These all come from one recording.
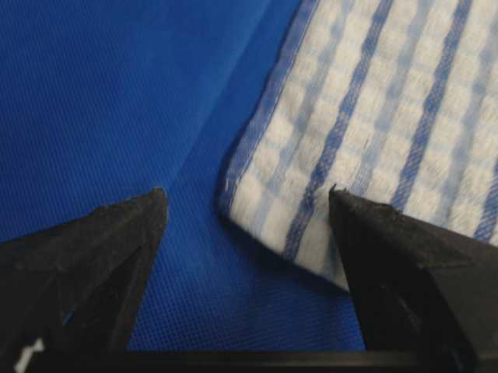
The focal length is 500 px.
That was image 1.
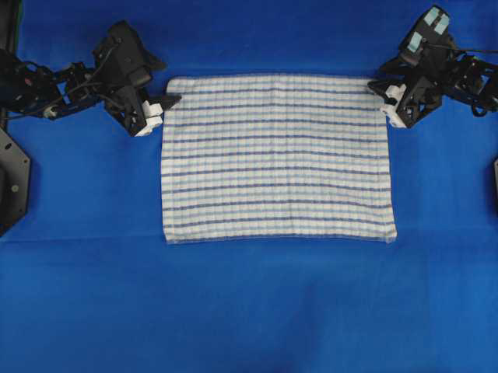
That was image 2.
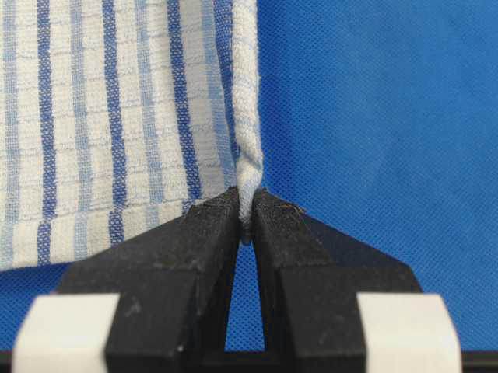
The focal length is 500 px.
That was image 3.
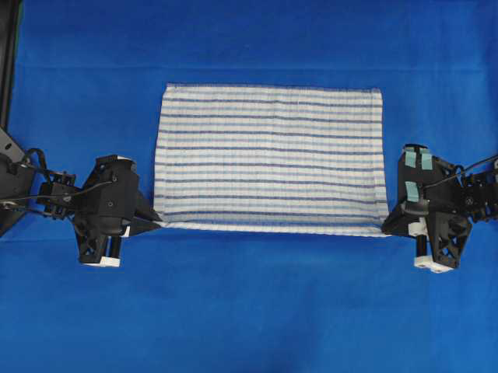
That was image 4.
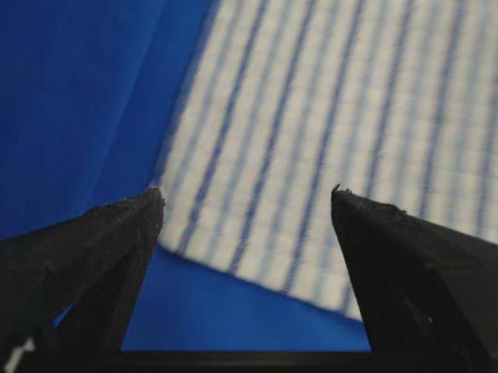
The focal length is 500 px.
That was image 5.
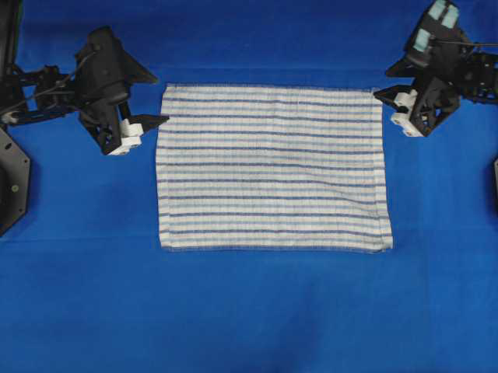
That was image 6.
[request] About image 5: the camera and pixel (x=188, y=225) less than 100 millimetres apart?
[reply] no
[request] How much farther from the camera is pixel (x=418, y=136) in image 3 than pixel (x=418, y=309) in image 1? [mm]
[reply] 123
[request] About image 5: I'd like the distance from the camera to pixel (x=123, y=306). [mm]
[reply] 133
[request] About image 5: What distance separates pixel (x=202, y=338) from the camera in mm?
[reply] 250
